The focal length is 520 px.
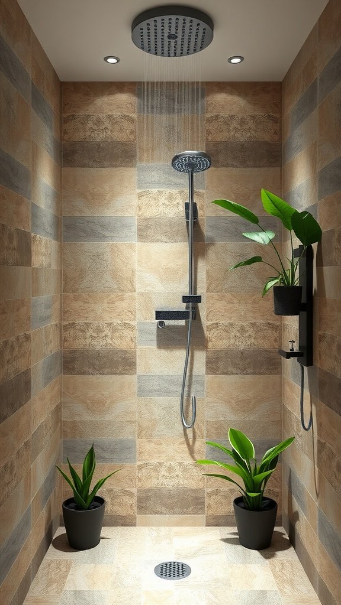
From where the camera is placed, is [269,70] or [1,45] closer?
[1,45]

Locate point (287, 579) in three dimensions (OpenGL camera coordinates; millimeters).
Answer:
(518, -1232, -2314)

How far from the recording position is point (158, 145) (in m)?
2.85

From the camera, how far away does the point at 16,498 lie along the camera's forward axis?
79.7 inches

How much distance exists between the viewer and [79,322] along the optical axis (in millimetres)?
2857

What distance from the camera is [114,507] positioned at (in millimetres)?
2857

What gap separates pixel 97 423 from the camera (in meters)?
2.87

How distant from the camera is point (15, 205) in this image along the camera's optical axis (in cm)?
201

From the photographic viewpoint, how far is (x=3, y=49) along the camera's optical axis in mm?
1885

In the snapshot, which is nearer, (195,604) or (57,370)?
(195,604)

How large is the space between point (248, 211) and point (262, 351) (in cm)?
92

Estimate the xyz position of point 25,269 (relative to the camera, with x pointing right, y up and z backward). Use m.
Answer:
(-0.60, 0.14, -2.15)

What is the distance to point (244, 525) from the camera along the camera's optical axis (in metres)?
2.56

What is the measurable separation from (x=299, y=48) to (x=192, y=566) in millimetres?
2474

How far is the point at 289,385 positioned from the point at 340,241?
104 centimetres

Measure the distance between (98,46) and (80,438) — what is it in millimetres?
1997

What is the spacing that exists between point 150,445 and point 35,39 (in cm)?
209

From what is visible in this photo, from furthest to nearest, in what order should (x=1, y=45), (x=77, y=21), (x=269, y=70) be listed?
(x=269, y=70) > (x=77, y=21) > (x=1, y=45)

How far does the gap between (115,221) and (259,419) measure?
1.34m

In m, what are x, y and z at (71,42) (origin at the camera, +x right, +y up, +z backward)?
(-0.46, 1.20, -2.41)

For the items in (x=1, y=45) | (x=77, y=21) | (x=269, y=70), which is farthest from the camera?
(x=269, y=70)

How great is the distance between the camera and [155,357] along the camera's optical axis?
9.39 ft

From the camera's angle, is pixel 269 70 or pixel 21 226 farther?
pixel 269 70
